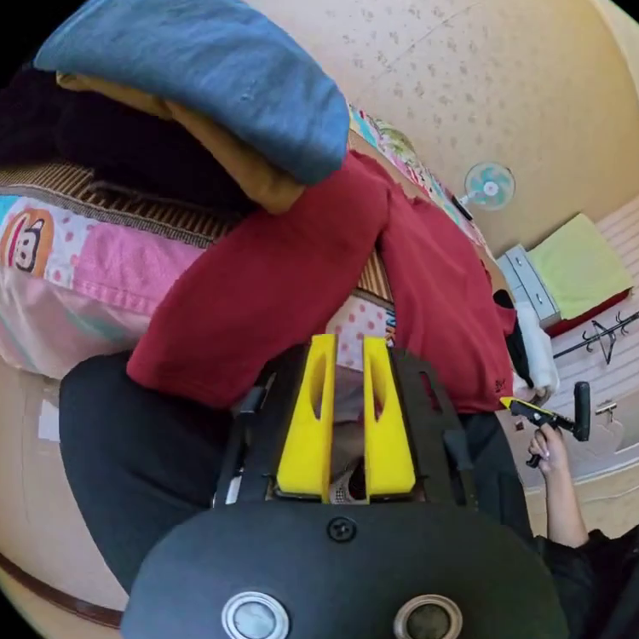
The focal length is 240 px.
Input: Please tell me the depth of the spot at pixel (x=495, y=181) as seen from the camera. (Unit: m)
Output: About 1.264 m from the camera.
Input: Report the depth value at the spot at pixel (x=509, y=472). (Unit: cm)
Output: The spot at pixel (x=509, y=472) sits about 32.5 cm away.
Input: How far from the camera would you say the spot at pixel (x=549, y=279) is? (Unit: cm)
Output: Looks like 169.5 cm.
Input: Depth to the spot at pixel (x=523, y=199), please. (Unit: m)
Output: It's 1.558 m away.
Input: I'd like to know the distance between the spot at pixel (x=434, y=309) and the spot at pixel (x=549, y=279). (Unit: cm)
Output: Somewhere around 256.2 cm.
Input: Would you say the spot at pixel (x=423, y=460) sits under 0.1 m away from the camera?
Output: Yes.
